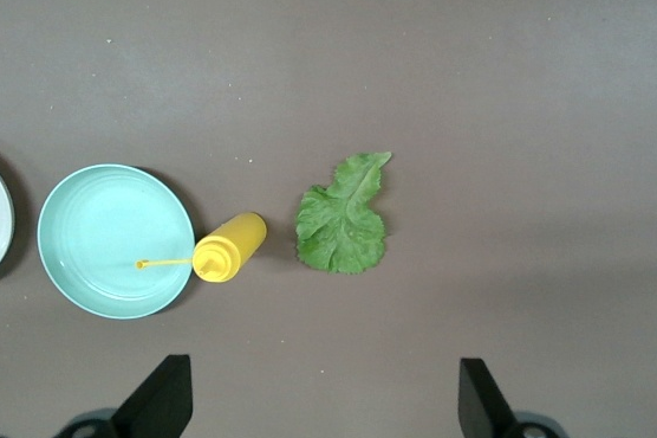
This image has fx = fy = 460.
If this image were projected onto a thin screen and watched from in front of the screen, would the yellow squeeze bottle at (x=221, y=252) appear to the left or right of the leaf? left
If you packed items into a bag while scanning the picture left to right, would the yellow squeeze bottle at (x=221, y=252) go in after the leaf? no
